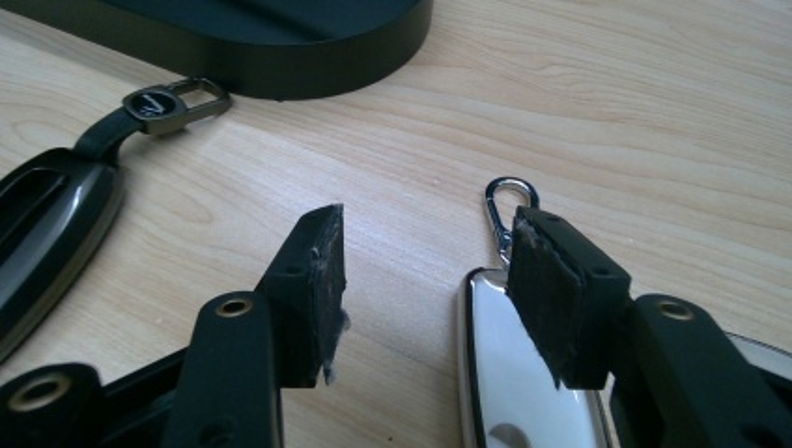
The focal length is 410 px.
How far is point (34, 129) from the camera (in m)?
0.174
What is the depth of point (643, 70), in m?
0.222
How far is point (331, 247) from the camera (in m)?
0.088
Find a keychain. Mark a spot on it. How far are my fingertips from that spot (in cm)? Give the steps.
Where the fingertips would meet: at (427, 247), depth ≈ 11.2 cm
Keychain: at (62, 191), depth ≈ 14.0 cm
Ahead = object depth - fingertip depth = 14.0 - 11.2 = 2.8 cm
Right of the fingertips ≈ -12.4 cm
Down from the fingertips ≈ -1.8 cm
Straight-line distance = sqrt(ahead^2 + right^2 + down^2) = sqrt(2.8^2 + (-12.4)^2 + (-1.8)^2) = 12.8 cm
